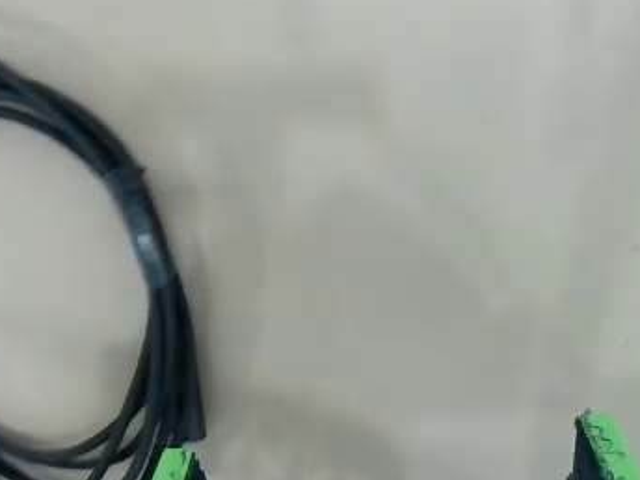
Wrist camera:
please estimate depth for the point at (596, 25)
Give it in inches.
8.1 inches.
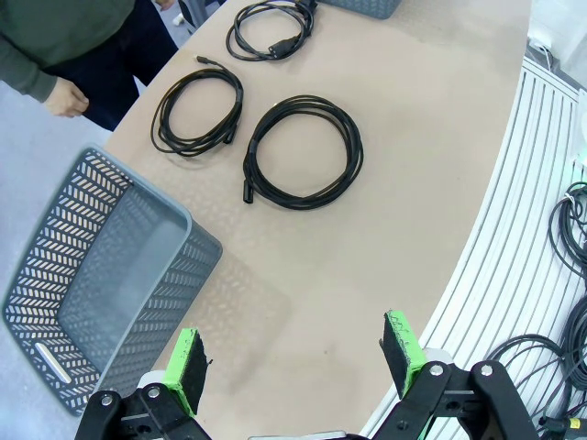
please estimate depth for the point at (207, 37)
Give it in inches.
21.0 inches.
